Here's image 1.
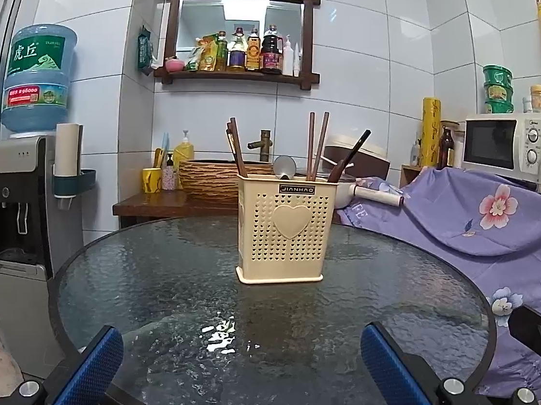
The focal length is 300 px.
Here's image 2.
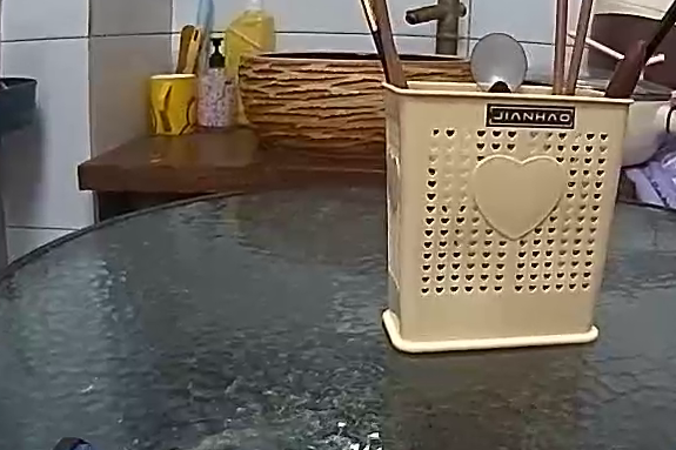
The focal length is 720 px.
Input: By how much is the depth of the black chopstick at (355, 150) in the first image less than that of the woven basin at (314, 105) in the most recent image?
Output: 590 millimeters
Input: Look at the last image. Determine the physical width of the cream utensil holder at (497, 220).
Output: around 135 millimeters
